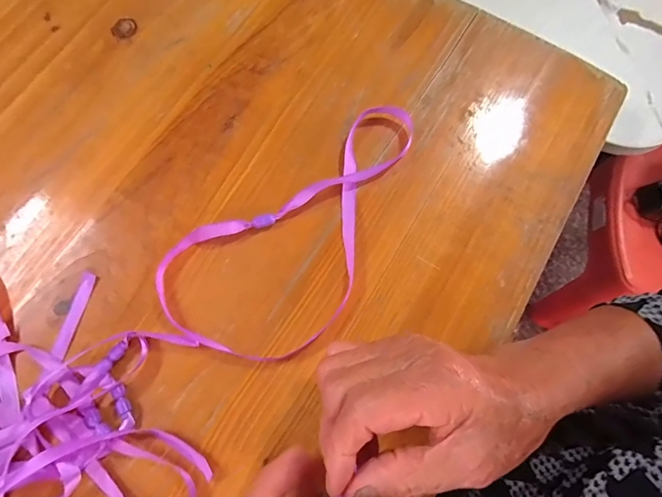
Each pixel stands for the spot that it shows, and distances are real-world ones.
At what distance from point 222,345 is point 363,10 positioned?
0.302 m

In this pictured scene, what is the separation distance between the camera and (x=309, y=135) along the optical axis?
0.316 meters

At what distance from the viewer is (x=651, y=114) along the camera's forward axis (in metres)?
0.375

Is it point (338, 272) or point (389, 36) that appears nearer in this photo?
point (338, 272)

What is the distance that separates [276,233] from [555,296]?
2.882 ft

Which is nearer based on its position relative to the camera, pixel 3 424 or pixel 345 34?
pixel 3 424

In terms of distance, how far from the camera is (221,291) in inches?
11.03

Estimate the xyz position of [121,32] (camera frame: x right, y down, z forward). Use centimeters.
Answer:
(-18.4, -19.0, 34.7)

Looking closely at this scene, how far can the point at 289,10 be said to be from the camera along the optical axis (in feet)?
1.147

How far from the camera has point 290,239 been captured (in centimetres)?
29.2

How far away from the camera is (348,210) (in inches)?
11.63

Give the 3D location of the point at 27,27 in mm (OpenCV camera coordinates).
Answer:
(-268, -196, 349)

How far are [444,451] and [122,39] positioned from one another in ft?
1.293

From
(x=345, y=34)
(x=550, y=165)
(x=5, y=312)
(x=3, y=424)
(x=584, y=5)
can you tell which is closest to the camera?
(x=3, y=424)

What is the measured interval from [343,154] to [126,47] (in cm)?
21.5

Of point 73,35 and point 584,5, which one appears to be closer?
point 73,35

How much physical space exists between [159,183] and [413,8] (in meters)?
0.264

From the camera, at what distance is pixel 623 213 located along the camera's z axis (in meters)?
0.770

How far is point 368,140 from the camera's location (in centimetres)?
31.4

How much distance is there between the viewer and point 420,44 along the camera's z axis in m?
0.340

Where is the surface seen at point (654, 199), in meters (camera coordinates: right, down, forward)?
(0.598, -0.091, 0.748)

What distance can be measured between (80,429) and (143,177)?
0.178 m

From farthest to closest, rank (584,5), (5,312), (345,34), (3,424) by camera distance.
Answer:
1. (584,5)
2. (345,34)
3. (5,312)
4. (3,424)
